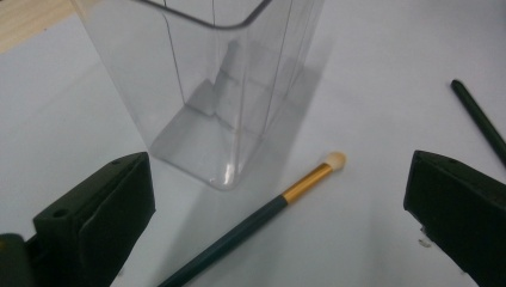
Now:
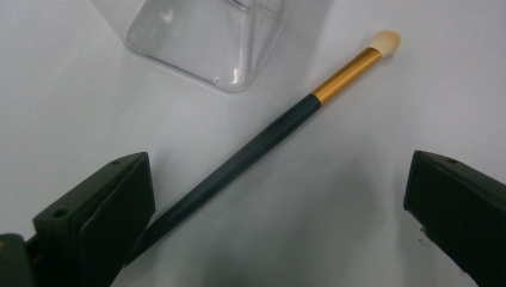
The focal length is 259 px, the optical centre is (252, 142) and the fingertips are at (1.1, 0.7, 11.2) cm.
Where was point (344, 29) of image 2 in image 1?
[306, 148]
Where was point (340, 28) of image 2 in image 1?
[304, 147]
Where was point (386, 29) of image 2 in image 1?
[336, 150]
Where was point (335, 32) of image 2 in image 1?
[300, 151]
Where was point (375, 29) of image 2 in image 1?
[329, 149]
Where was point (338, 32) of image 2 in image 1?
[302, 151]
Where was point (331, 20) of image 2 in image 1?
[297, 142]
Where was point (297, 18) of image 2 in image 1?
[273, 139]
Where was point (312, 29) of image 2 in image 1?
[283, 147]
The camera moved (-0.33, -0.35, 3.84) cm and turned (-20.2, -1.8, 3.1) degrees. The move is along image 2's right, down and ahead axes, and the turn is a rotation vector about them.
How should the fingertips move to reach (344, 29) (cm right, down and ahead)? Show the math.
Match in image 1: (306, 148)
Lens distortion: small
Without the rotation = (306, 148) rotated by (20.2, 1.8, -3.1) degrees = (316, 50)
Shift in x = 316 - 344 = -28 px
Pixels from centre = 316 - 252 = 64 px
Depth = (focal length * move right - pixels from centre * move ahead) / shift = (259 * (-0.33) - 64 * 3.84) / (-28) = (-85.47 - 245.76) / (-28) = -331.23 / (-28) = 11.8 cm
Right of the camera = (x - centre x) * depth / focal length = (344 - 252) * 11.8 / 259 = 4.2 cm
Down from the camera = (y - centre y) * depth / focal length = (29 - 142) * 11.8 / 259 = -5.1 cm
From the fingertips = (right, down, depth) - fingertips = (4.2, -5.1, 11.8) - (1.1, 0.7, 11.2) = (3.1, -5.8, 0.6) cm
Would the fingertips close on that exact spot? no
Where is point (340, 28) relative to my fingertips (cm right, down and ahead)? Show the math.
Match in image 1: (304, 147)
Lens distortion: small
Without the rotation = (304, 147) rotated by (20.2, 1.8, -3.1) degrees = (314, 49)
Shift in x = 314 - 340 = -26 px
Pixels from centre = 314 - 252 = 62 px
Depth = (focal length * move right - pixels from centre * move ahead) / shift = (259 * (-0.33) - 62 * 3.84) / (-26) = (-85.47 - 238.08) / (-26) = -323.55 / (-26) = 12.4 cm
Right of the camera = (x - centre x) * depth / focal length = (340 - 252) * 12.4 / 259 = 4.2 cm
Down from the camera = (y - centre y) * depth / focal length = (28 - 142) * 12.4 / 259 = -5.5 cm
From the fingertips = (right, down, depth) - fingertips = (4.2, -5.5, 12.4) - (1.1, 0.7, 11.2) = (3.1, -6.2, 1.2) cm
Would the fingertips close on that exact spot? no
